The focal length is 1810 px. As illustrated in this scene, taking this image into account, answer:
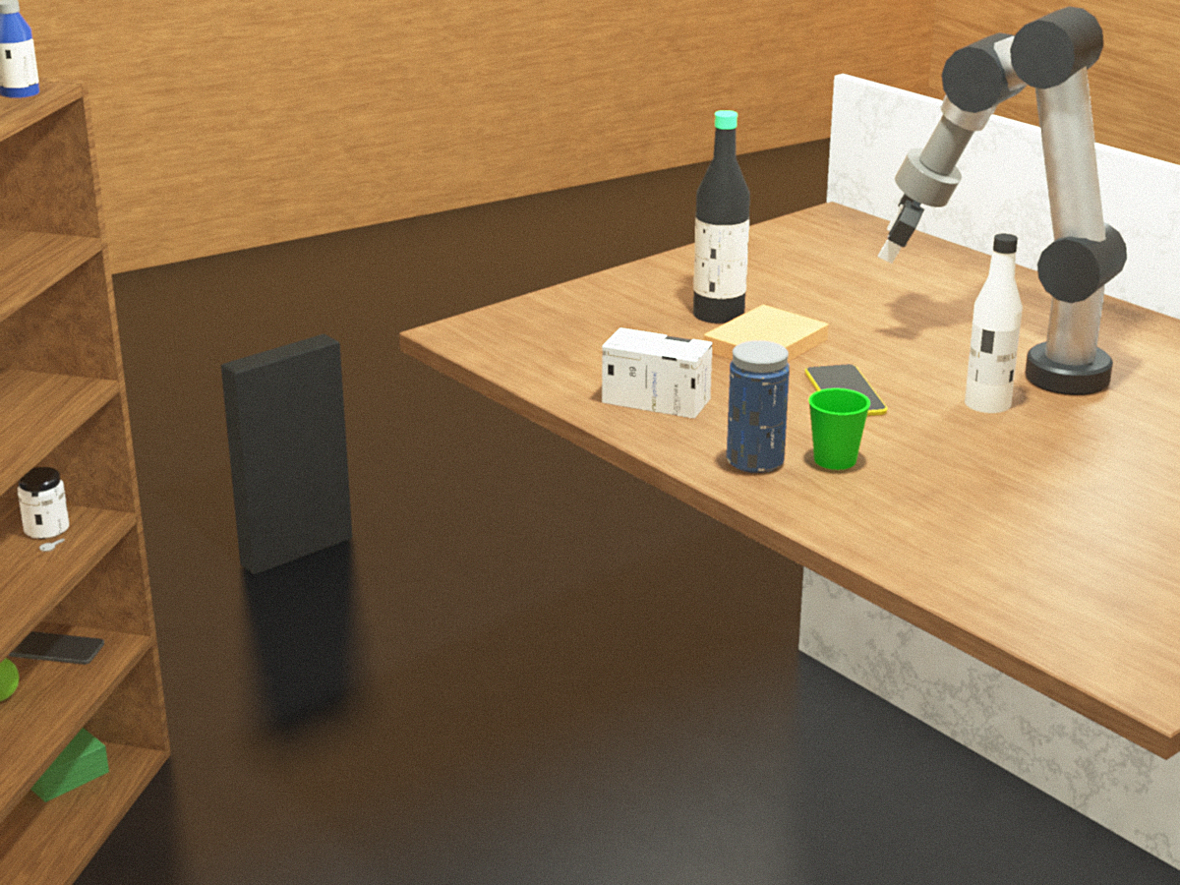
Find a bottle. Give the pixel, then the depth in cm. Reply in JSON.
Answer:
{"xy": [995, 332], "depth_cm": 230.6}

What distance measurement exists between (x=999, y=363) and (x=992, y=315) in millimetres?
67

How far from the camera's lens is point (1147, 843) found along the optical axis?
9.783 feet

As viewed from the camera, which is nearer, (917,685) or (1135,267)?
(1135,267)

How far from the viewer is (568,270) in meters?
5.362

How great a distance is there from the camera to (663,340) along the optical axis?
2.359 metres

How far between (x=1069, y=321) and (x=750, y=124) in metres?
4.090

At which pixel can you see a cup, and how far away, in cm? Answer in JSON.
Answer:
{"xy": [837, 426], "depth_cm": 217.4}

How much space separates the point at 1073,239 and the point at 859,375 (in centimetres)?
32.9

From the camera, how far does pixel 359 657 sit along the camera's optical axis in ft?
11.490

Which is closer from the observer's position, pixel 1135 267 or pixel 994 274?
pixel 994 274

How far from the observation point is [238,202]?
17.896ft

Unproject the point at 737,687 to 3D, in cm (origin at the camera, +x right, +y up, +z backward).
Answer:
(27.7, -46.3, -341.1)

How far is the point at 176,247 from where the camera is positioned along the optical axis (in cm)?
540.6

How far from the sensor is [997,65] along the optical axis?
231.1 cm

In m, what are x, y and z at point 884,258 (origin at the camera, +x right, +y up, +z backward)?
(0.407, 0.255, -2.501)

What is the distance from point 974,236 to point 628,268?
1.846ft

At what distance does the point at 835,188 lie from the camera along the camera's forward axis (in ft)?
10.163

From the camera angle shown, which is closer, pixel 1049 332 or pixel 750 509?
pixel 750 509
